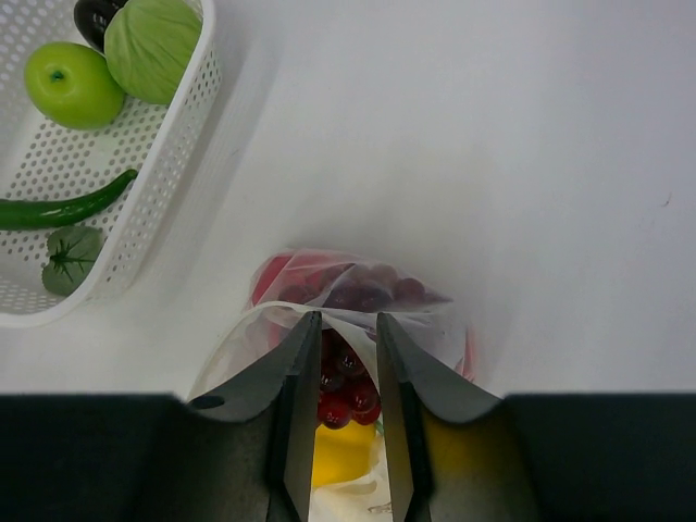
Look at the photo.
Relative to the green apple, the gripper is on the right.
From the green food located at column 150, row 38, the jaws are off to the right as seen in the photo.
